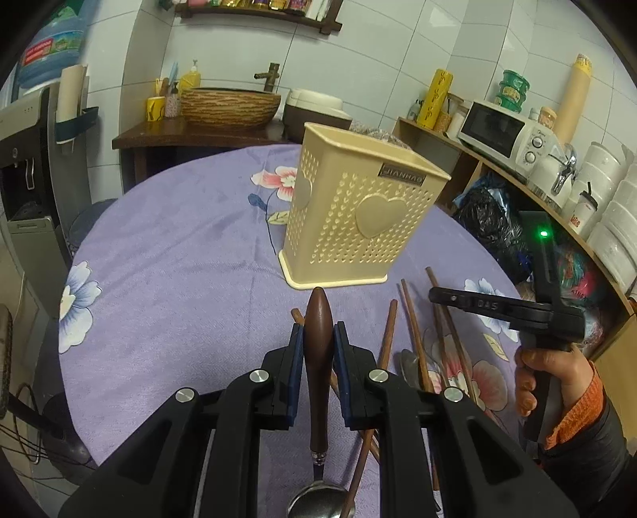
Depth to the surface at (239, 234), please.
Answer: Around 29.2 centimetres.
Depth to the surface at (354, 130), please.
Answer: Around 85.8 centimetres.
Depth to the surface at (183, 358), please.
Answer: Around 16.4 centimetres.
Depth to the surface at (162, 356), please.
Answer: Around 15.7 centimetres.
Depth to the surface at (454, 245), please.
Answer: Around 45.2 centimetres.
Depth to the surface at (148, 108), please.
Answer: Around 65.4 centimetres.
